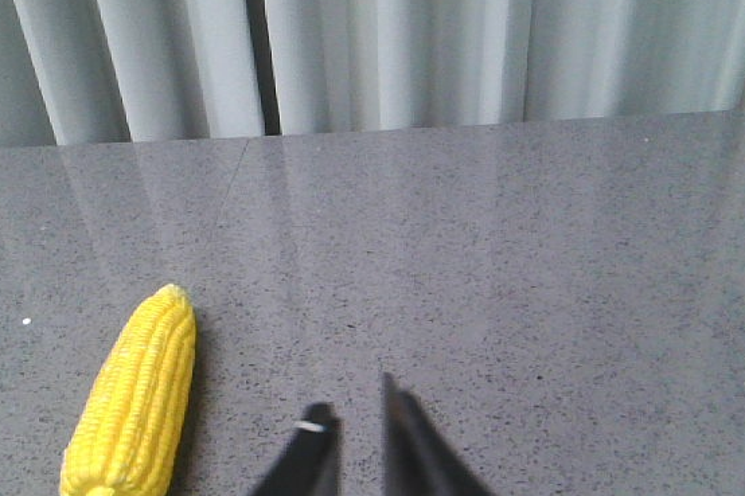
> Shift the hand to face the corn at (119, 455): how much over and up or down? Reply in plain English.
The end effector points straight at the corn at (119, 455) after shifting 11.1 centimeters to the left and 11.5 centimeters down.
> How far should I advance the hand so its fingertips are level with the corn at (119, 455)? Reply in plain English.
The along-axis distance from the fingertips to the corn at (119, 455) works out to 15.6 centimeters.
